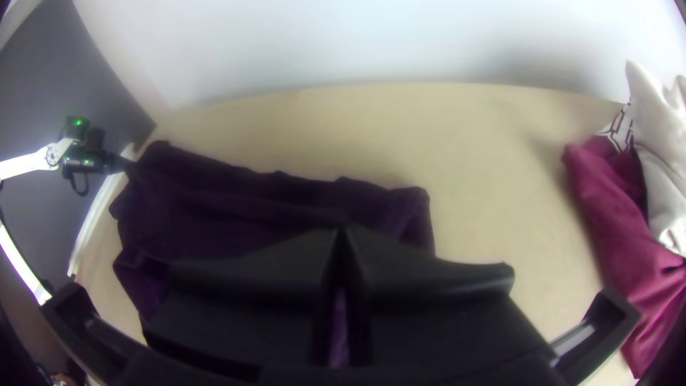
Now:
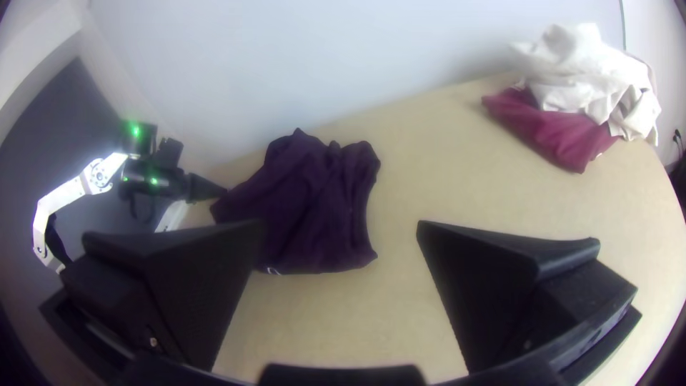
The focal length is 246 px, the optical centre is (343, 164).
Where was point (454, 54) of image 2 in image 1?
[507, 31]
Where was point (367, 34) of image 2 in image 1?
out of view
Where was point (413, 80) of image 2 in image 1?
[430, 49]
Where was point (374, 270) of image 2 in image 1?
out of view
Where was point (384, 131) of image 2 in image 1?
[353, 138]
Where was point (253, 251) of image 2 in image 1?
on the gripper
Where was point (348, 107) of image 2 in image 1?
[324, 67]
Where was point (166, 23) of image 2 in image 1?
out of view
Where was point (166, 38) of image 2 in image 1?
out of view
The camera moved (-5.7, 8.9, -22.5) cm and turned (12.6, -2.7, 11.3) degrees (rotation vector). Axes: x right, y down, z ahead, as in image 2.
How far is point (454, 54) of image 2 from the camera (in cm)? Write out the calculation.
In image 1: (507, 31)
Lens distortion: too large to triangulate
Depth ≈ 52.0 cm
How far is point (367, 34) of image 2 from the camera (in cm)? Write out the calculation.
In image 1: out of view, so can't triangulate
Depth ≈ 54.5 cm
